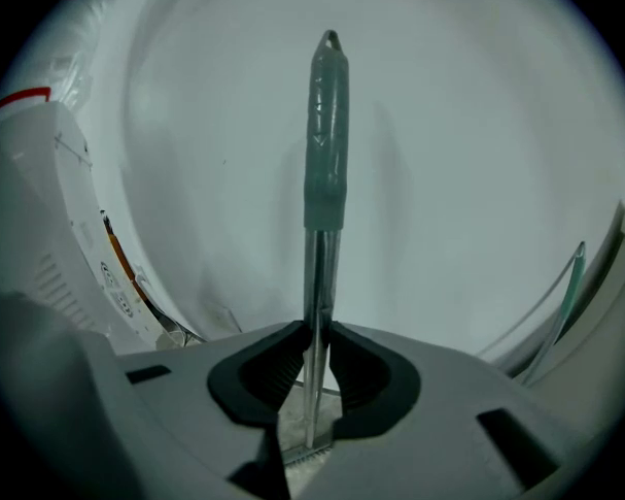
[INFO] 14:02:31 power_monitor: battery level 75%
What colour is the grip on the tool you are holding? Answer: The grip is a dull green.
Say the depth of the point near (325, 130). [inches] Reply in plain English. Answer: The depth is 2.6 inches.
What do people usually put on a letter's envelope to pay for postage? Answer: A stamp
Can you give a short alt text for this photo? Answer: Gripper holding a long-handled tool
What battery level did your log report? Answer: 75%
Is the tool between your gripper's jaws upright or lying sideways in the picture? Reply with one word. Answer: Upright
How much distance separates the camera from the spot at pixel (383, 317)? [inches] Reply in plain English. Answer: Around 7.3 inches.
